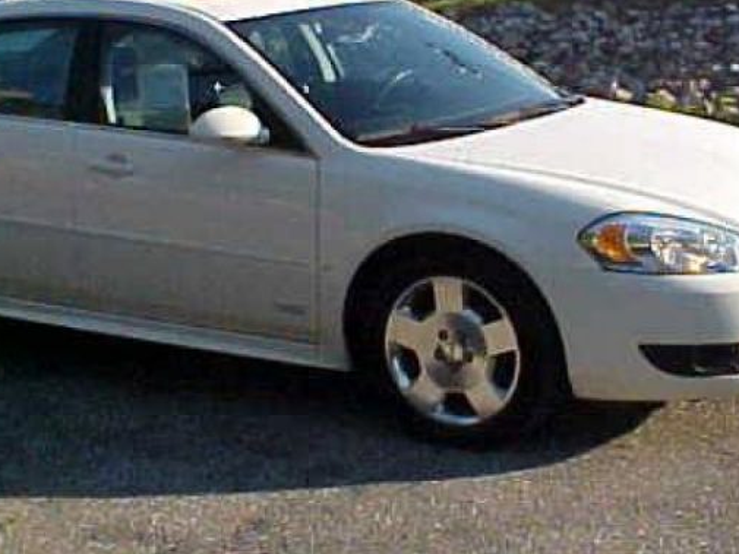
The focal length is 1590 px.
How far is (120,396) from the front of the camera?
5942mm

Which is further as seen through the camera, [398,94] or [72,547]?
[398,94]

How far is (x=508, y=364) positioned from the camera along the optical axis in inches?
202

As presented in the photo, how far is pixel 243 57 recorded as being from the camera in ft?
18.7

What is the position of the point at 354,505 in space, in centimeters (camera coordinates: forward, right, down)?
(476, -4, 68)

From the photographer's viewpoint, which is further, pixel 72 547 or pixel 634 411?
pixel 634 411

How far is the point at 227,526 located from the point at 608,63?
398 inches

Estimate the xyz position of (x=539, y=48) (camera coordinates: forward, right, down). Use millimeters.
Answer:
(14658, 1557, -2096)

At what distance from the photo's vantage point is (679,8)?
48.0 ft

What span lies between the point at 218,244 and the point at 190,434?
677 mm

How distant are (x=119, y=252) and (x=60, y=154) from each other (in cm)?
47

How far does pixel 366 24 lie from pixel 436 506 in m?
2.24

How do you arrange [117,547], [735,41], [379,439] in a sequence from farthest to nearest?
1. [735,41]
2. [379,439]
3. [117,547]

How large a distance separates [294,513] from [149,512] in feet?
1.44

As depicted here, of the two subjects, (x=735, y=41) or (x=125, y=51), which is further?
(x=735, y=41)

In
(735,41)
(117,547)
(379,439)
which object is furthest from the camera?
(735,41)

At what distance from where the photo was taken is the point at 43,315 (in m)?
6.19

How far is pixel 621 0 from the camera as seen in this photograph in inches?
594

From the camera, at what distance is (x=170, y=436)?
5.46 meters

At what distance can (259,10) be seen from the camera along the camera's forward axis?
604 centimetres

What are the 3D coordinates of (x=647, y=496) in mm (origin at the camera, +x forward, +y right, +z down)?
(4758, 820, 647)

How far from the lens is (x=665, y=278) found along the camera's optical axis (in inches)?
193

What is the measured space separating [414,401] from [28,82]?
213cm
